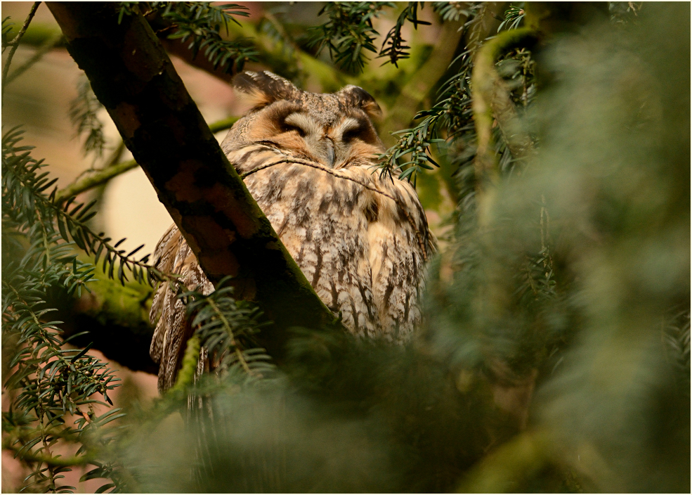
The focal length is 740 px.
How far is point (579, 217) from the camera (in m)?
0.29
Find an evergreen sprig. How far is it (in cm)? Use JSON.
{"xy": [88, 118], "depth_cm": 64.1}
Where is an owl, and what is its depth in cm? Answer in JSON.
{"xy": [316, 212], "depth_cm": 55.9}
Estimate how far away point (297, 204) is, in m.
0.56
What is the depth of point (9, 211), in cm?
37.7
